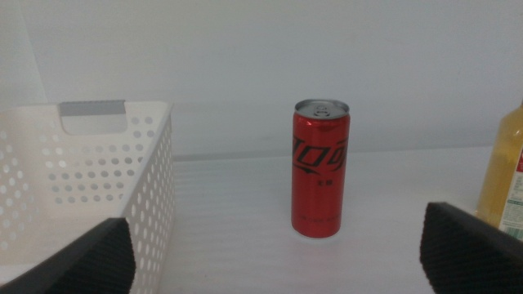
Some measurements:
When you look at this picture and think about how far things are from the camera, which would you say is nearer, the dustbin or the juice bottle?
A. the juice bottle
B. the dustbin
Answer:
A
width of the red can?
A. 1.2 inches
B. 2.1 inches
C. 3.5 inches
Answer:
B
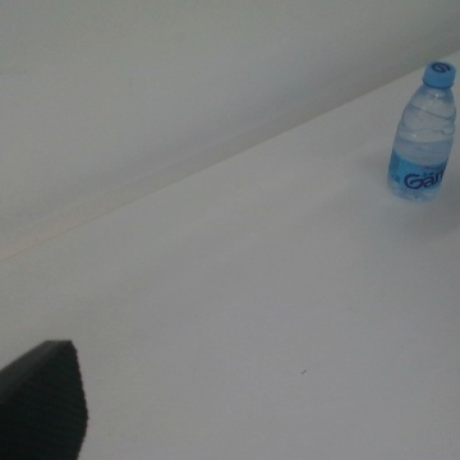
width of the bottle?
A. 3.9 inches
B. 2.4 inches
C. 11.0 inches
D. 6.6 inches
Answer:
B
